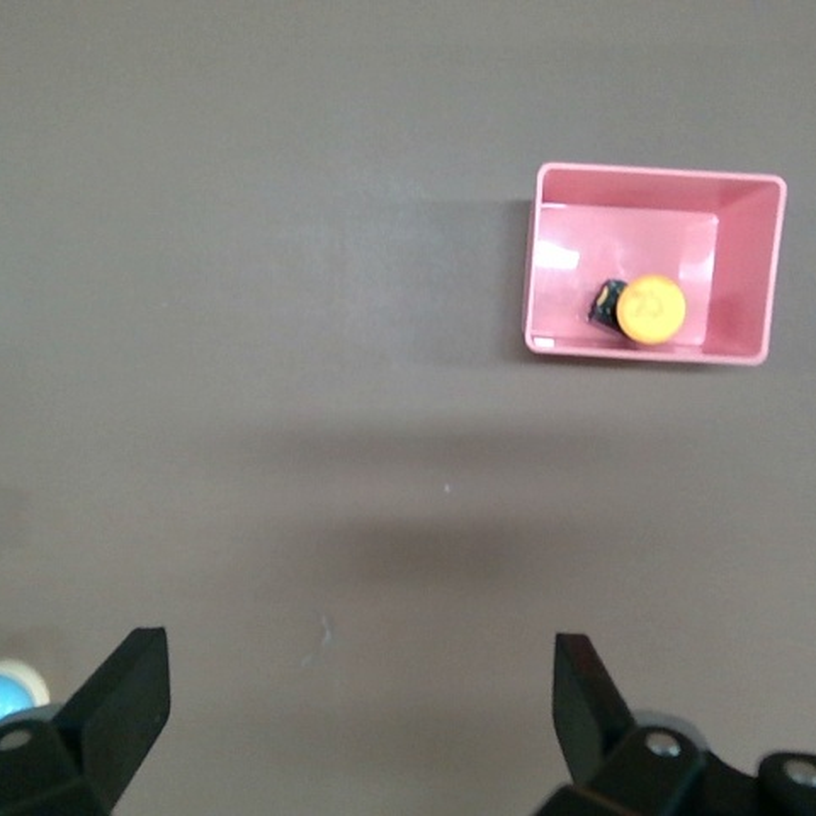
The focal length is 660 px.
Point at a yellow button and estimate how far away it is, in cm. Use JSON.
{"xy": [653, 301], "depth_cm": 37.4}
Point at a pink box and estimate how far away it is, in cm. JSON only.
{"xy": [696, 228], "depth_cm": 44.7}
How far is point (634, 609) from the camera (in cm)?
48.2
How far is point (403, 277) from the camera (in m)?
0.456
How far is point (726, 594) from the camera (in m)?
0.480
